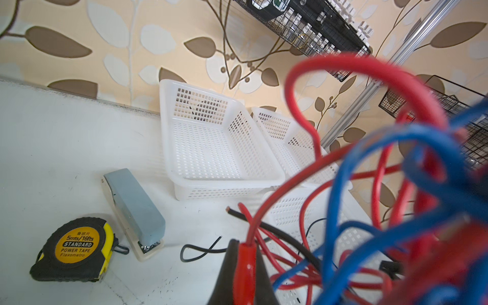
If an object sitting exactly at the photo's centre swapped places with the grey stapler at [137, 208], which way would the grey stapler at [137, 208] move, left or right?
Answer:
Right
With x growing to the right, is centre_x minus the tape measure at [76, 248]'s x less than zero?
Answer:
No
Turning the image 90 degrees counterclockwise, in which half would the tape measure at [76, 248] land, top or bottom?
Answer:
Bottom
